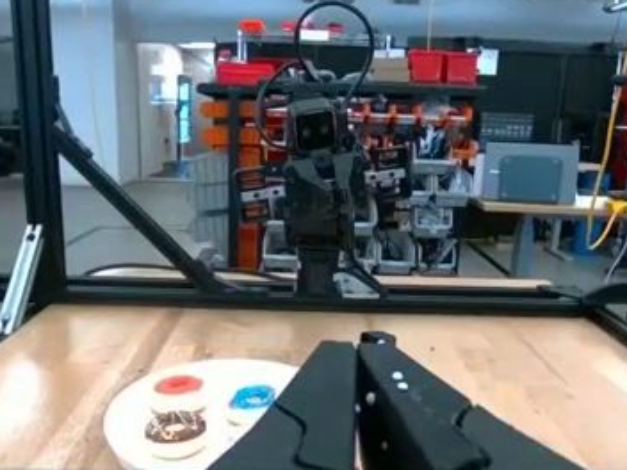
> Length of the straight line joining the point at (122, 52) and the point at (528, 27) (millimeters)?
3482 millimeters
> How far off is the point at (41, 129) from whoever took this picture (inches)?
27.7 inches
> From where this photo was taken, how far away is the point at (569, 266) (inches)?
134.3 inches
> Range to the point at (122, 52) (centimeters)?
500.7 centimeters
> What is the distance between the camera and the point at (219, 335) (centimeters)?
66.3 centimeters
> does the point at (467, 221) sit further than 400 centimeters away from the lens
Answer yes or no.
No
